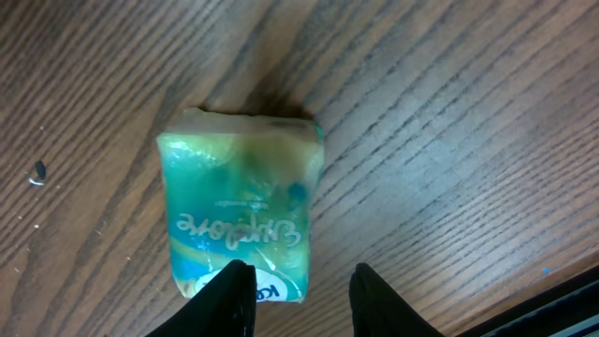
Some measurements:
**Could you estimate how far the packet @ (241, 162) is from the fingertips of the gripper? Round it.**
My estimate: 4 centimetres.

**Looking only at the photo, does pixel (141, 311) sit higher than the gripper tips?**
No.

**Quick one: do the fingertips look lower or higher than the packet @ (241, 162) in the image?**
In the image, the fingertips appear lower than the packet @ (241, 162).

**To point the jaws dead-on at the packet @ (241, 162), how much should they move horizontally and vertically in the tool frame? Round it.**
You'd move 2 centimetres to the left and 3 centimetres up.

